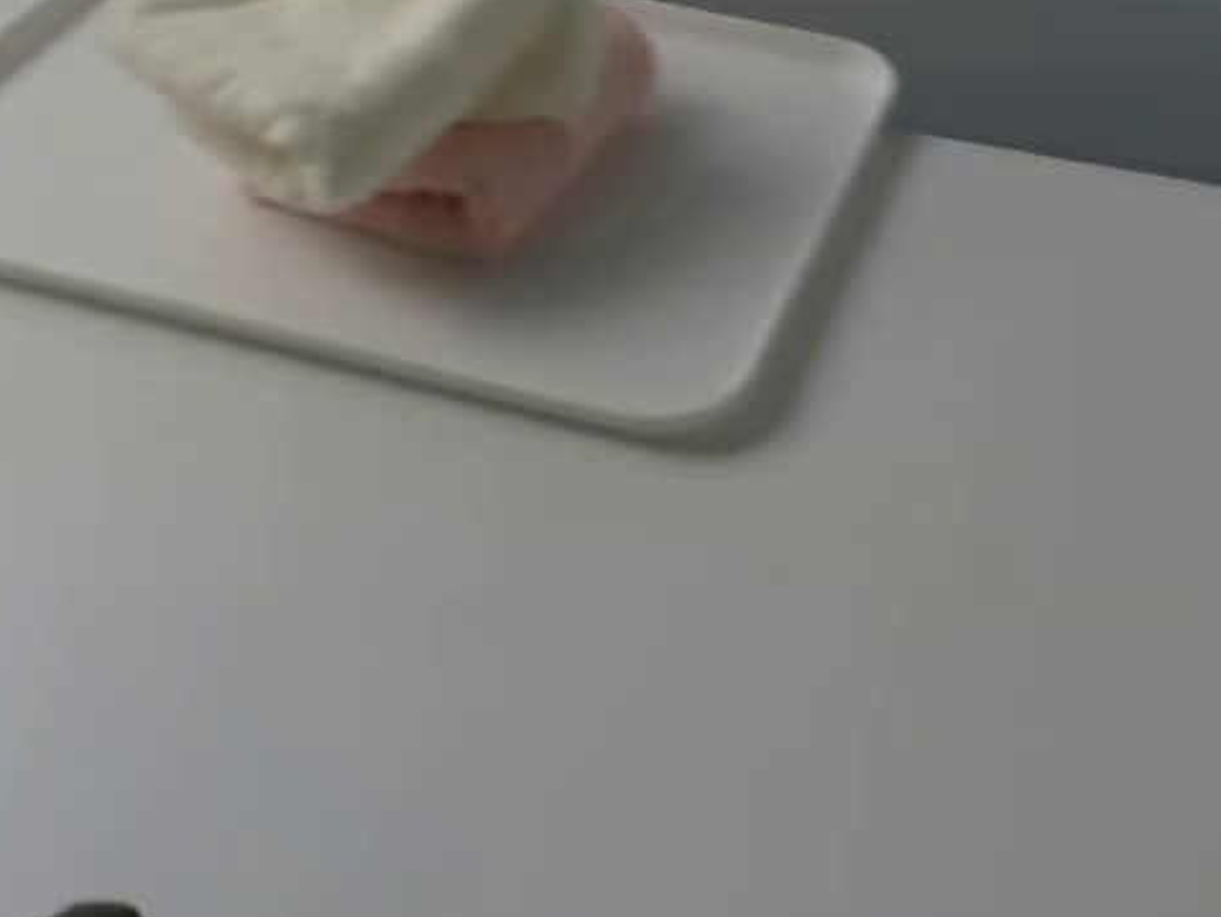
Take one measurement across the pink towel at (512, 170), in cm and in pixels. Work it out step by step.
Physical size ≈ 4.1 cm
Edge pixels: (478, 123), (543, 212)
Size in the image = √((543 − 478)² + (212 − 123)²) = 110 px
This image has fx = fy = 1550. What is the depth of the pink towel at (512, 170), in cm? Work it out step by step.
Depth = focal length × physical size ÷ size in the image = 1550 × 4.1 ÷ 110 = 57.8 cm
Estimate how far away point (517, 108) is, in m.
0.558
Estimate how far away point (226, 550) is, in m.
0.474
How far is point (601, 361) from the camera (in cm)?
53.8
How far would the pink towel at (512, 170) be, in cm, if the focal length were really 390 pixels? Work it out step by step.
Depth = focal length × physical size ÷ size in the image = 390 × 4.1 ÷ 110 = 14.5 cm
